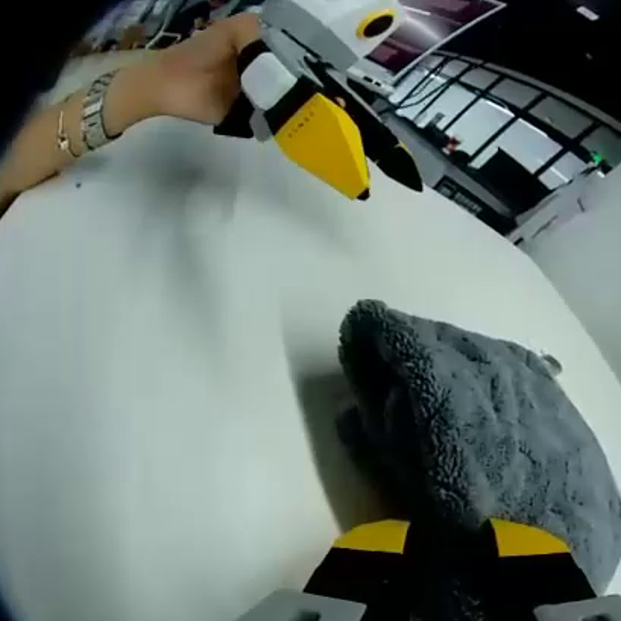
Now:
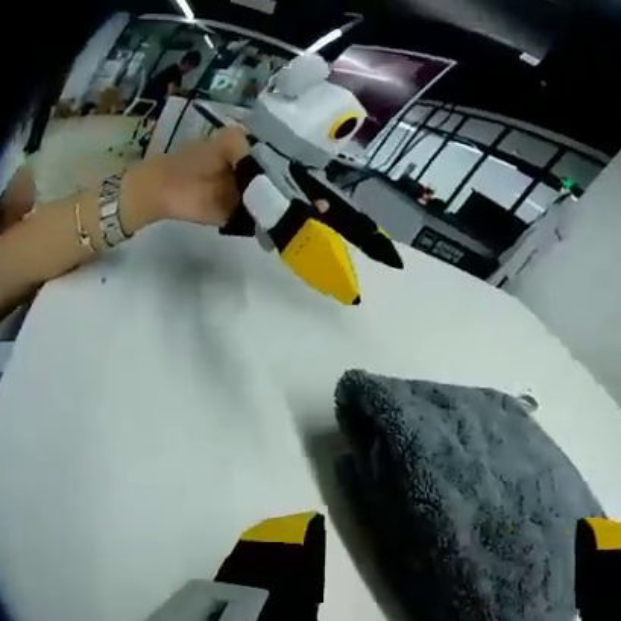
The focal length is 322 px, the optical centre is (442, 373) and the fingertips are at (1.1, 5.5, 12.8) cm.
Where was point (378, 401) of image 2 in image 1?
[402, 344]
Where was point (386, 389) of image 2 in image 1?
[412, 329]
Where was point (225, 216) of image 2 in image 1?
[223, 111]
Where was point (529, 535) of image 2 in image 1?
[549, 526]
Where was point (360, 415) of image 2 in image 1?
[374, 359]
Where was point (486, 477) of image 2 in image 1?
[514, 456]
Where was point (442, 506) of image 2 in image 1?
[469, 495]
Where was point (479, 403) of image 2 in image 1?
[506, 357]
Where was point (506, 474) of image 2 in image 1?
[535, 451]
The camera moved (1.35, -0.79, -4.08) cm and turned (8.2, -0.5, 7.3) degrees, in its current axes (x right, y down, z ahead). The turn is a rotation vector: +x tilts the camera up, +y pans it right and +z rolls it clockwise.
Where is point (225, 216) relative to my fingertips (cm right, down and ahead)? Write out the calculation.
In image 1: (223, 111)
Lens distortion: too large to triangulate
Depth by eye: about 16.5 cm
Right of the camera: about -15.0 cm
Down from the camera: about -10.9 cm
From the fingertips = (right, down, depth) - fingertips = (-15.0, -10.9, 16.5) - (1.1, 5.5, 12.8) = (-16.1, -16.4, 3.7) cm
Between the fingers? no
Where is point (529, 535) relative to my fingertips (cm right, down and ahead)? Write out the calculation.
In image 1: (549, 526)
Lens distortion: too large to triangulate
Depth by eye: about 15.2 cm
Right of the camera: about 4.6 cm
Down from the camera: about 8.6 cm
From the fingertips = (right, down, depth) - fingertips = (4.6, 8.6, 15.2) - (1.1, 5.5, 12.8) = (3.5, 3.1, 2.4) cm
Between the fingers? no
